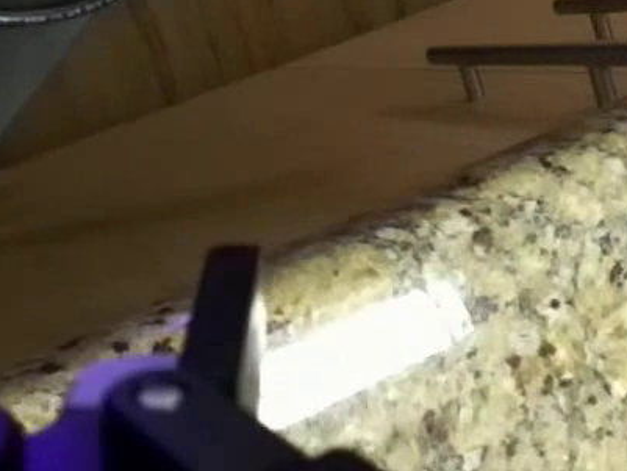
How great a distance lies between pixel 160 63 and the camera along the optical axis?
4.066ft

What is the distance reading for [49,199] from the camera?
2.686 ft

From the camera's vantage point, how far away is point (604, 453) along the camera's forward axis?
15.34 inches

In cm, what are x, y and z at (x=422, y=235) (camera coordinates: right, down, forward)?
(3.5, 0.0, 36.0)

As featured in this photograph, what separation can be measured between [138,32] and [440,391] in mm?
928

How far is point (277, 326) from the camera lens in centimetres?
34.4

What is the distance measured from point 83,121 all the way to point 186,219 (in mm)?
643

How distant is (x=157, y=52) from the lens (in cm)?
123.6

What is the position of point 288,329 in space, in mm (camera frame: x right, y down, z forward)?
(-7, 28, 345)

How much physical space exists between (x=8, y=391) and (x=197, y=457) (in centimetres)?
23.1

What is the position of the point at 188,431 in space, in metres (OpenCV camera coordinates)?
(-0.012, 0.019, 0.113)

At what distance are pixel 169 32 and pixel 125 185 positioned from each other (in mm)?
497

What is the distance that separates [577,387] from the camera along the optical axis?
38.2 centimetres

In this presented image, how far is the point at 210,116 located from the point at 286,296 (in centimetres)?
70.1

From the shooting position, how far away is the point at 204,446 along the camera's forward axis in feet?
0.361

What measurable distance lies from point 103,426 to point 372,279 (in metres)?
0.241

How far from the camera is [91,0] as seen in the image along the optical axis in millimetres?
416

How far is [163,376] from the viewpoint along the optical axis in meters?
0.121
